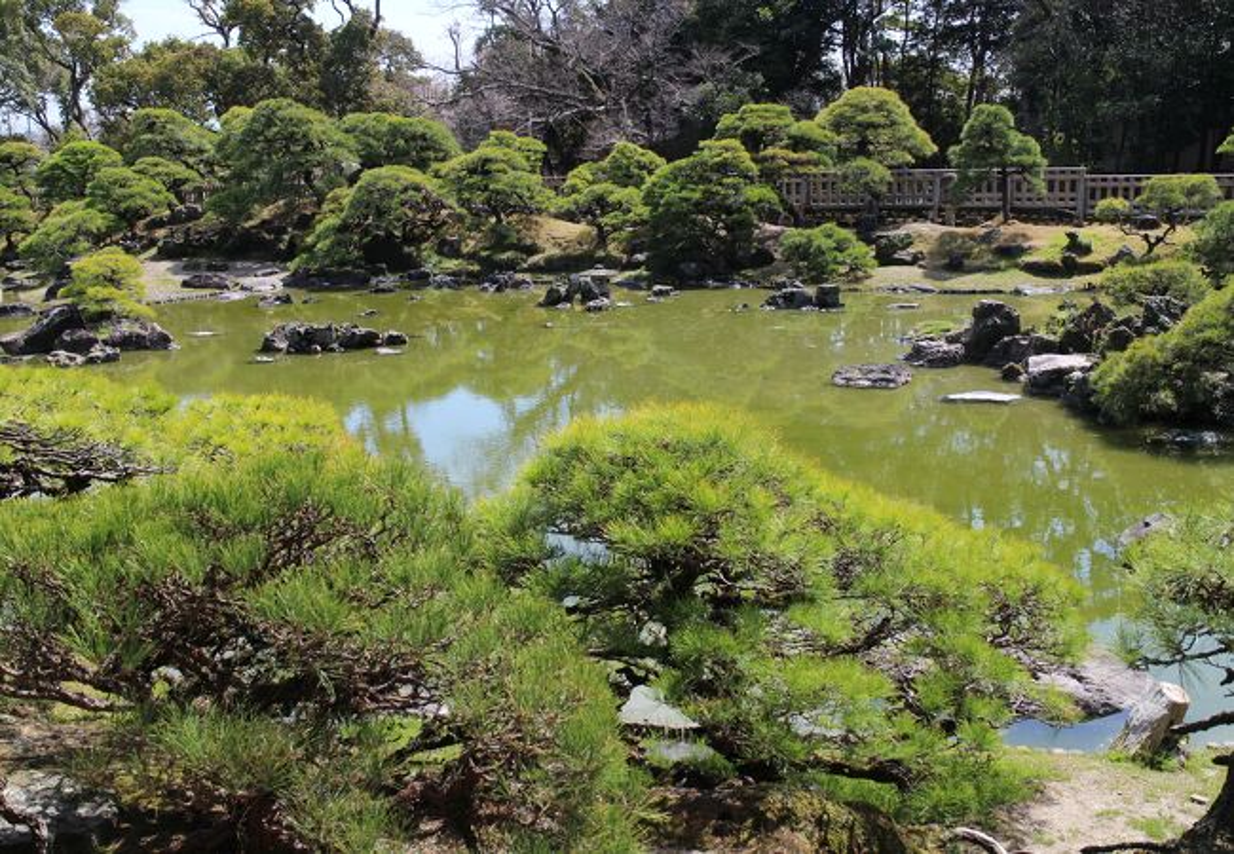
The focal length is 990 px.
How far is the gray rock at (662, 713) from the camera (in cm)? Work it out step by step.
Opposite edges: (618, 712), (699, 725)
True size ≈ 30.1 cm
Size in the image = √((699 − 618)² + (725 − 712)²) = 82 px
Depth = focal length × true size / size in the image = 990 × 30.1 / 82 = 363.4 cm
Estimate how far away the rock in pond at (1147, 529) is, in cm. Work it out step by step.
Opposite edges: (1116, 542), (1172, 517)
True size ≈ 41.4 cm
Size in the image = √((1172 − 1116)² + (542 − 517)²) = 61 px
Depth = focal length × true size / size in the image = 990 × 41.4 / 61 = 671.9 cm
